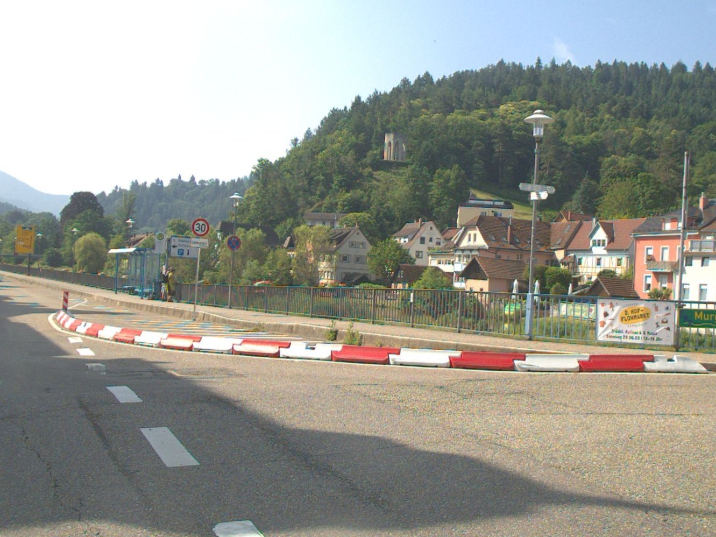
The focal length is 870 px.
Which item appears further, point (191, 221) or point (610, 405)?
point (191, 221)

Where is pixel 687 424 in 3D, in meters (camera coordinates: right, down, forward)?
(3.17, 1.43, 8.37)

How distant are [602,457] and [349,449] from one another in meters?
2.00

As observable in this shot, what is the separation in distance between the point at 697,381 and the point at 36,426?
8582 millimetres

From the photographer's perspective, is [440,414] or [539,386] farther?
[539,386]

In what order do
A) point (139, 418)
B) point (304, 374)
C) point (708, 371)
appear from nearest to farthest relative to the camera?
point (139, 418), point (304, 374), point (708, 371)

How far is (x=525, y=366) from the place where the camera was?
44.9ft

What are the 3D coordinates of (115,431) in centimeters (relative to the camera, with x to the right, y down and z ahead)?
(-212, 136, 761)

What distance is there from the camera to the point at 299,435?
754 centimetres

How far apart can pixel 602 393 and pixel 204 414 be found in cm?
496

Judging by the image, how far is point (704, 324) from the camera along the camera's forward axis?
15.9 meters

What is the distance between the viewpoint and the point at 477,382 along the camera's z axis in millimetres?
11541

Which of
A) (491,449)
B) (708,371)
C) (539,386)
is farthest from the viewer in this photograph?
(708,371)

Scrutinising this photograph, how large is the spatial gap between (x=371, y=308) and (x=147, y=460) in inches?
657

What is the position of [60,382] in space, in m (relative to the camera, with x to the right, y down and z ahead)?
(-3.68, 1.34, 10.76)

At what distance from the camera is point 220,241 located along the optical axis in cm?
2856

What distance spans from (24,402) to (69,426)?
1579 mm

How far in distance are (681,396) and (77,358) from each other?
9201 mm

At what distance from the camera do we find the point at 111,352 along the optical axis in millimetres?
15359

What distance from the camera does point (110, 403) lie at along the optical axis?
9057 mm

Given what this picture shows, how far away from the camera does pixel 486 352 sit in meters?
13.9

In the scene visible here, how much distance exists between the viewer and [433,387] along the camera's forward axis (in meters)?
10.8

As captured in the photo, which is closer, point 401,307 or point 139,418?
point 139,418
